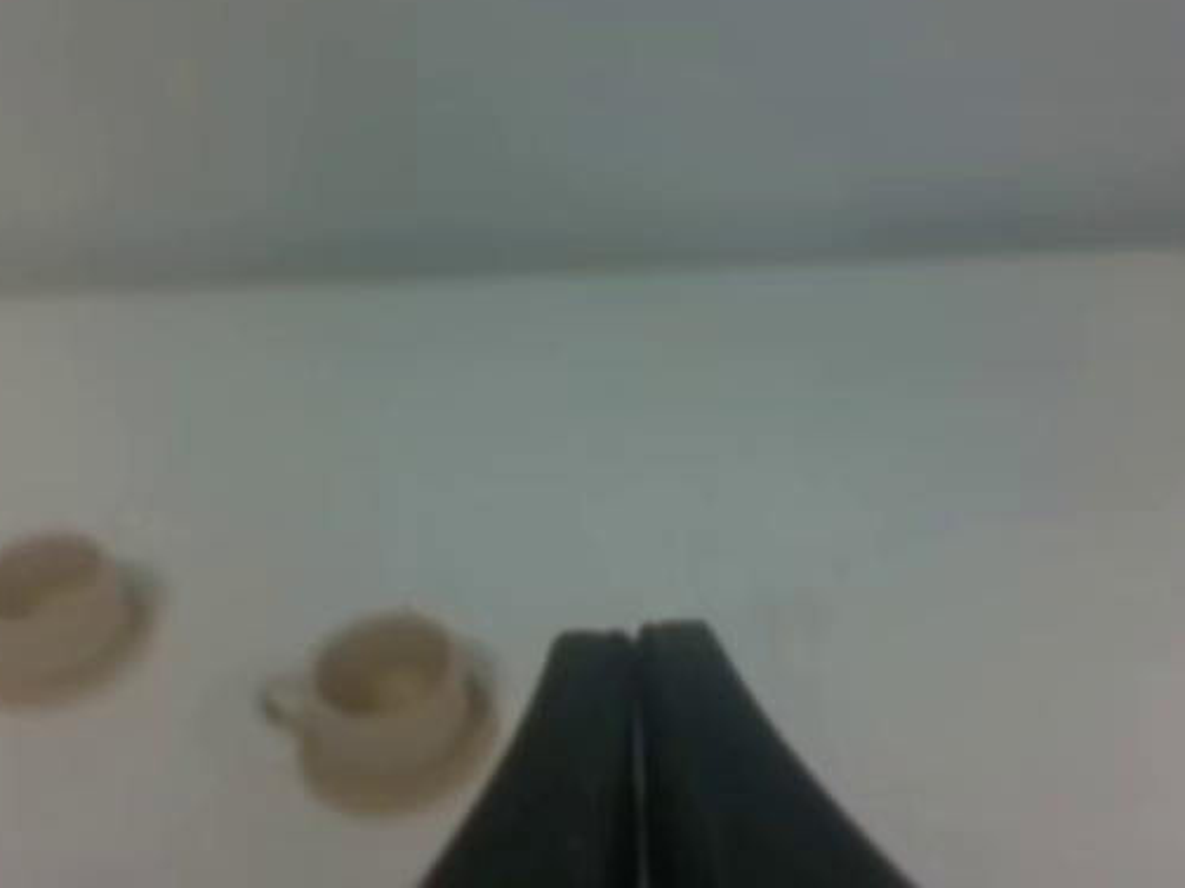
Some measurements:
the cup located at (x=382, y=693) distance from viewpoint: 488 millimetres.
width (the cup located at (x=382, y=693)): 55 millimetres.
